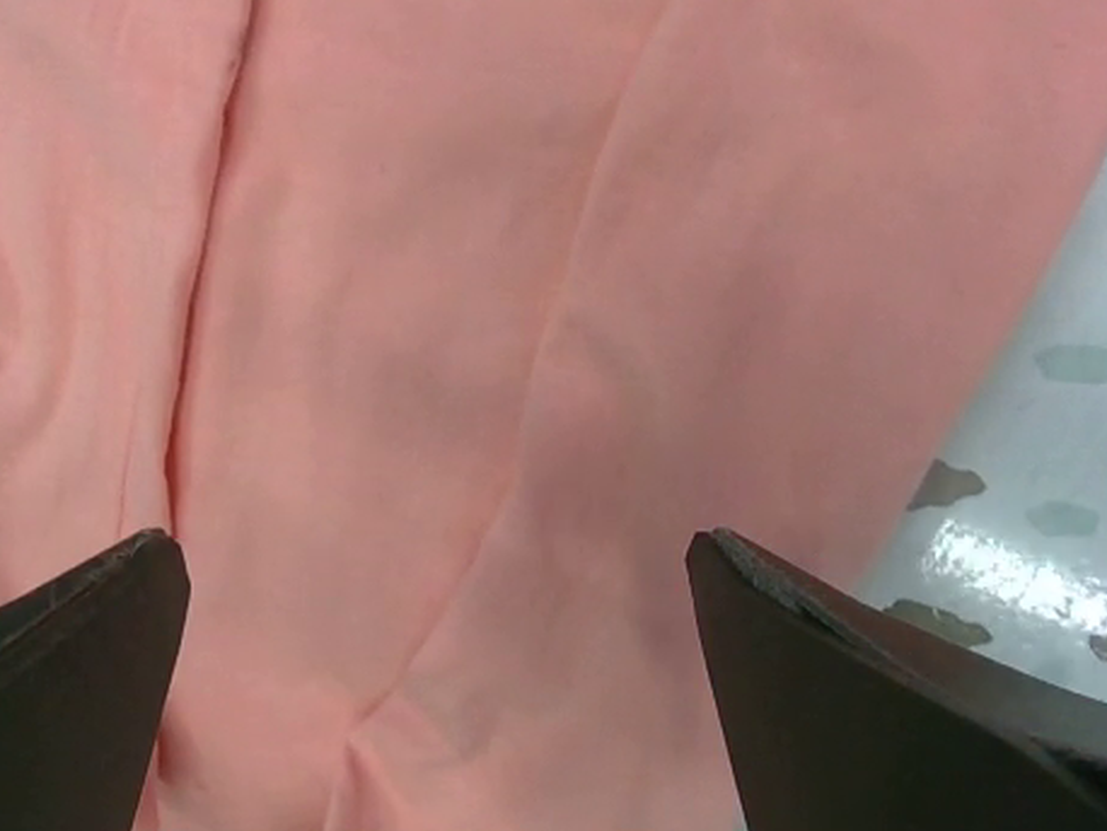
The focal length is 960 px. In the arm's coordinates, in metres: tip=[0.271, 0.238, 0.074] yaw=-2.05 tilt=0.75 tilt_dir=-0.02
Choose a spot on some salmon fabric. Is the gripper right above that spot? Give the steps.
Salmon fabric: at (436, 228)
Spot straight below the gripper: (548, 461)
Offset right in the picture: about -0.024 m
Offset up in the picture: about 0.049 m
Picture right, in the arm's axes = (cos(yaw), sin(yaw)) = (cos(-2.05), sin(-2.05)) = (-0.461, -0.887)
Picture up, in the arm's axes = (-sin(yaw), cos(yaw)) = (0.887, -0.461)
Move = offset right * picture right + offset up * picture up = -0.024 * (-0.461, -0.887) + 0.049 * (0.887, -0.461) = (0.055, -0.001) m
Goal = tip + move = (0.271, 0.238) + (0.055, -0.001) = (0.326, 0.237) m
Length of the move = sqrt(0.055^2 + (-0.001)^2) = 0.055 m
Lined up (within 0.02 m)? 0.055 >= 0.02, so no
